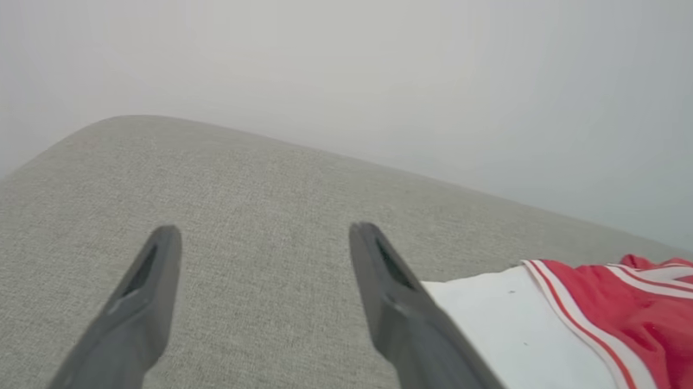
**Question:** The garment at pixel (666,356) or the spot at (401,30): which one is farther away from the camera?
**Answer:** the spot at (401,30)

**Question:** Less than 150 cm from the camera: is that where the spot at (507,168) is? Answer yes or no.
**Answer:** yes

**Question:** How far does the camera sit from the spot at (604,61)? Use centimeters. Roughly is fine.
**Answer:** 59 cm

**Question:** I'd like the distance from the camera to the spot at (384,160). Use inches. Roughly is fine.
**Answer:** 25 in

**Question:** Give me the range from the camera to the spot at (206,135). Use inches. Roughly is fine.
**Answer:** 17 in

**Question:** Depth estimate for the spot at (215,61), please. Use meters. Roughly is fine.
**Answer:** 0.58 m

